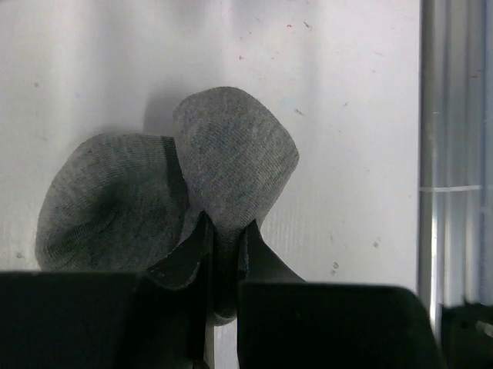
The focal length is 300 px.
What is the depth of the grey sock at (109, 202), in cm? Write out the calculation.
True span ≈ 6.1 cm
Edges: (44, 202), (187, 202)
Span in pixels = 187 - 44 = 143 px
Distance from the camera = focal length * true span / span in pixels = 300 * 6.1 / 143 = 12.8 cm
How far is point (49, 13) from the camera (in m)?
0.141
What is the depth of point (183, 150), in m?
0.128
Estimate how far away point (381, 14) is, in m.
0.226
